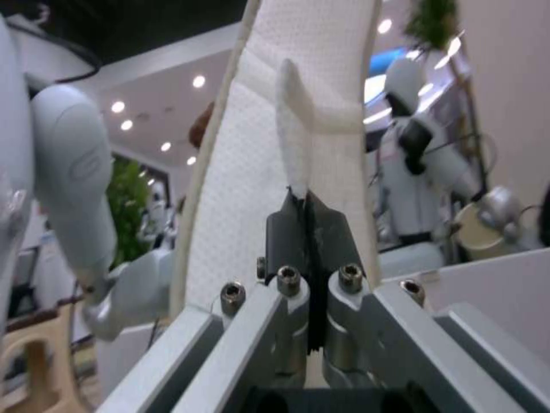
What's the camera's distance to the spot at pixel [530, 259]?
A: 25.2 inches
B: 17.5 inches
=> A
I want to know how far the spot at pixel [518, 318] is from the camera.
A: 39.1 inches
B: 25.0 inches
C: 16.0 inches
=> B
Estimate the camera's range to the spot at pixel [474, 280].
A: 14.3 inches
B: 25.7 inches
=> B
